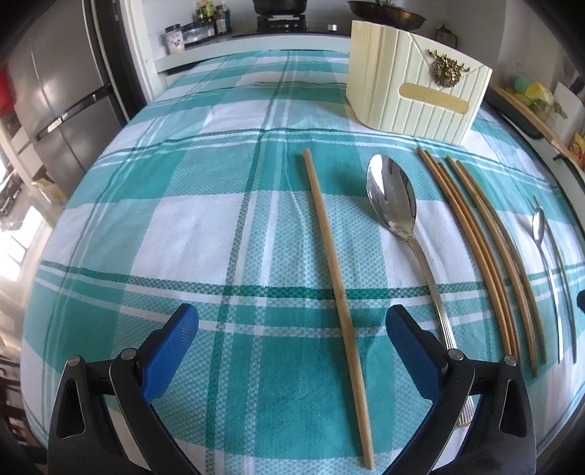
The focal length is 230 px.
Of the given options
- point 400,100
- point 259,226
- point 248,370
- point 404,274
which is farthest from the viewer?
point 400,100

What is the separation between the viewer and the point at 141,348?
0.220ft

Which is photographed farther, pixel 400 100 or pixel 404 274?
pixel 400 100

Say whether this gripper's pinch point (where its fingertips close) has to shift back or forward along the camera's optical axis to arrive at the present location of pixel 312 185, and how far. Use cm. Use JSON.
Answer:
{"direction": "forward", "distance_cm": 3.7}

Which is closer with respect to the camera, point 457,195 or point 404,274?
point 404,274

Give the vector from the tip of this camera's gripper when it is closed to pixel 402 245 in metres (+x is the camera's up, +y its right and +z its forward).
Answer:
(0.032, 0.076, 0.010)

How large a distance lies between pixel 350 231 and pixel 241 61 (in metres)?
0.562

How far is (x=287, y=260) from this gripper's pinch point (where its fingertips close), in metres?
0.024

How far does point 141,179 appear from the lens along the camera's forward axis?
188 millimetres

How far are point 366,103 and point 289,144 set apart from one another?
0.337 feet

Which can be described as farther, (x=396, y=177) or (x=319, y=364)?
(x=396, y=177)

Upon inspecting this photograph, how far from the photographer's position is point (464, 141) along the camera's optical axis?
211 mm

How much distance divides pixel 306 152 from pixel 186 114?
206mm

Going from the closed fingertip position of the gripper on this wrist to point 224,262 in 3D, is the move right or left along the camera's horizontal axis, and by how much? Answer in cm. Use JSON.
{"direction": "left", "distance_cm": 4.1}

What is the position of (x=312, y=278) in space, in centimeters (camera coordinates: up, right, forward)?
(-2.1, 1.2, 13.0)

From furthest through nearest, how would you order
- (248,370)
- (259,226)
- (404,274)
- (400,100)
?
(400,100)
(259,226)
(404,274)
(248,370)

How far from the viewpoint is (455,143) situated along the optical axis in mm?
213

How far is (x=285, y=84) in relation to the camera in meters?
0.302

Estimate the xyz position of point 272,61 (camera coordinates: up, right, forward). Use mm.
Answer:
(429, -44, 409)

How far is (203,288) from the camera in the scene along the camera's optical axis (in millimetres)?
128

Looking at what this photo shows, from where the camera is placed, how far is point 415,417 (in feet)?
0.266

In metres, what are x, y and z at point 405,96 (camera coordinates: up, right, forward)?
(0.153, 0.120, 0.178)

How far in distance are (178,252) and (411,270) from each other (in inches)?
6.11

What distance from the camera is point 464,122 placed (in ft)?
0.604

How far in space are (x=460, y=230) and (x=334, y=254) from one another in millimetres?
114

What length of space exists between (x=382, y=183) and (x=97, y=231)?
0.250m

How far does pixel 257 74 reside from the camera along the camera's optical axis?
347 mm
